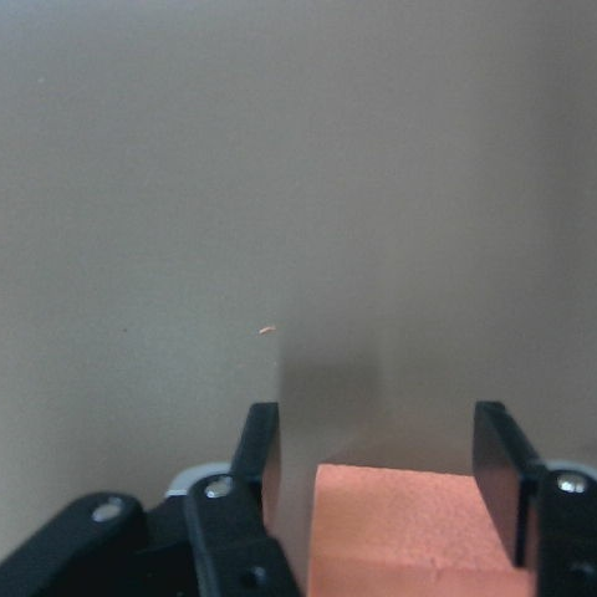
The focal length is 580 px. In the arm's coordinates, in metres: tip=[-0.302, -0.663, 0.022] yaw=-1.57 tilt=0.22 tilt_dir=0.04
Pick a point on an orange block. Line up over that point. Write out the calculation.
Orange block: pixel (407, 530)
Spot straight below the gripper: (375, 421)
Gap right in the picture ≈ 0.006 m
Gap up in the picture ≈ -0.014 m
Picture right, in the arm's axes = (cos(yaw), sin(yaw)) = (cos(-1.57), sin(-1.57)) = (0.001, -1.000)
Picture up, in the arm's axes = (-sin(yaw), cos(yaw)) = (1.000, 0.001)
Move = gap right * picture right + gap up * picture up = 0.006 * (0.001, -1.000) + (-0.014) * (1.000, 0.001) = (-0.014, -0.006) m
Goal = tip + move = (-0.302, -0.663) + (-0.014, -0.006) = (-0.316, -0.669) m
Length of the move = sqrt((-0.014)^2 + (-0.006)^2) = 0.015 m
Lined up before moving (within 0.02 m)? 0.015 < 0.02, so yes
